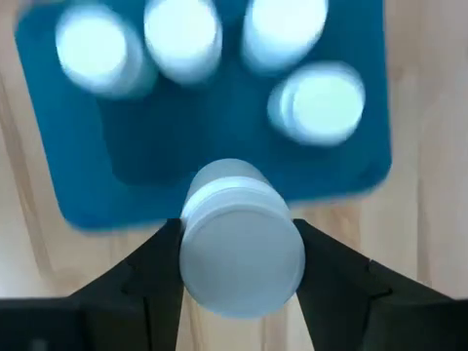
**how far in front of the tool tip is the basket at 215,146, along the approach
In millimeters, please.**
133

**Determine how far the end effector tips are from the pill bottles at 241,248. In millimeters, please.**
22

